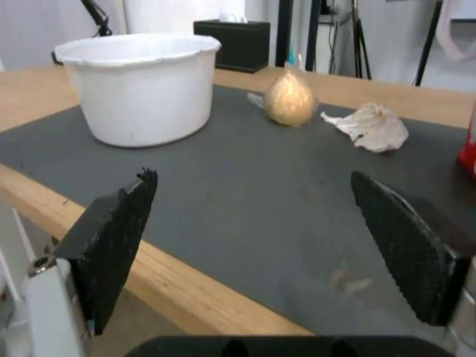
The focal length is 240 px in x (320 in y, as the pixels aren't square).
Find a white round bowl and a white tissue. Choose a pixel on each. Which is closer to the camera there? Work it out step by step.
White round bowl: pixel (143, 86), depth ≈ 29.1 cm
White tissue: pixel (376, 129), depth ≈ 36.1 cm
Comparison: 29.1 < 36.1
Closer: white round bowl
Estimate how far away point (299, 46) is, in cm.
138.6
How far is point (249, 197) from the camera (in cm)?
26.5
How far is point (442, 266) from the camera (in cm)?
7.4
